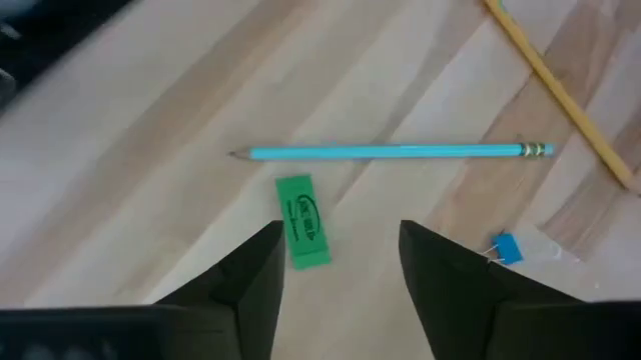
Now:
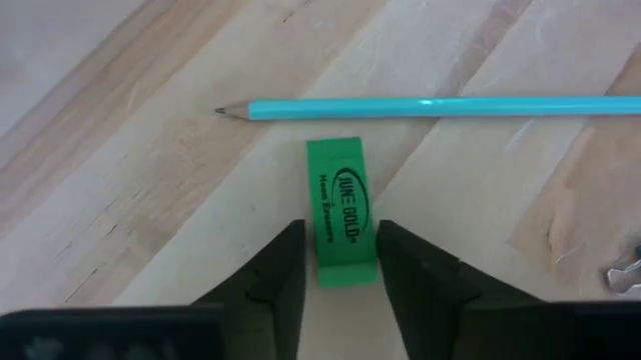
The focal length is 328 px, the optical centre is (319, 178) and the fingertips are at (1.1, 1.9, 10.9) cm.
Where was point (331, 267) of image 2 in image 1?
[298, 255]
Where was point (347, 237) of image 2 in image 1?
[307, 237]
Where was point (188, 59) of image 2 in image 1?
[211, 118]
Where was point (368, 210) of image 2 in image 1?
[319, 220]
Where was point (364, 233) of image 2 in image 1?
[318, 234]
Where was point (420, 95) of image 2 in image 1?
[361, 143]
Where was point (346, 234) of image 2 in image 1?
[306, 235]
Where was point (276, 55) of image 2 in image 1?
[268, 116]
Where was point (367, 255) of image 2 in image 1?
[323, 246]
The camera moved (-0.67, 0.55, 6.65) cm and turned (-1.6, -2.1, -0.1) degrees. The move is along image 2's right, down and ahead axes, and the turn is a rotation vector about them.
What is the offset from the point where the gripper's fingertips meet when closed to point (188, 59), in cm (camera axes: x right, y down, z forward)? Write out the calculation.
Same point in image 1: (211, 118)
Lens distortion: small
With the camera's turn undone = (211, 118) rotated by (1.6, 2.1, 0.1) degrees = (224, 109)
Parallax in y = 109 - 59 = 50 px
Pixels from centre = 109 - 178 = -69 px
Depth = (focal length * move down - pixels from centre * move ahead) / parallax = (328 * 0.55 - (-69) * 6.65) / 50 = (180.4 - (-458.85)) / 50 = 639.25 / 50 = 12.8 cm
Right of the camera = (x - centre x) * depth / focal length = (188 - 319) * 12.8 / 328 = -5.1 cm
Down from the camera = (y - centre y) * depth / focal length = (59 - 178) * 12.8 / 328 = -4.6 cm
Offset = (right, down, depth) - fingertips = (-5.1, -4.6, 12.8) - (1.1, 1.9, 10.9) = (-6.2, -6.5, 1.9) cm
Between the fingers? no
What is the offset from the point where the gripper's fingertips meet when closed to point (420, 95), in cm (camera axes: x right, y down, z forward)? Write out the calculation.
Same point in image 1: (361, 143)
Lens distortion: small
With the camera's turn undone = (361, 143) rotated by (1.6, 2.1, 0.1) degrees = (374, 134)
Parallax in x = 374 - 420 = -46 px
Pixels from centre = 374 - 319 = 55 px
Depth = (focal length * move right - pixels from centre * move ahead) / parallax = (328 * (-0.67) - 55 * 6.65) / (-46) = (-219.76 - 365.75) / (-46) = -585.51 / (-46) = 12.7 cm
Right of the camera = (x - centre x) * depth / focal length = (420 - 319) * 12.7 / 328 = 3.9 cm
Down from the camera = (y - centre y) * depth / focal length = (95 - 178) * 12.7 / 328 = -3.2 cm
Offset = (right, down, depth) - fingertips = (3.9, -3.2, 12.7) - (1.1, 1.9, 10.9) = (2.8, -5.1, 1.8) cm
Between the fingers? no
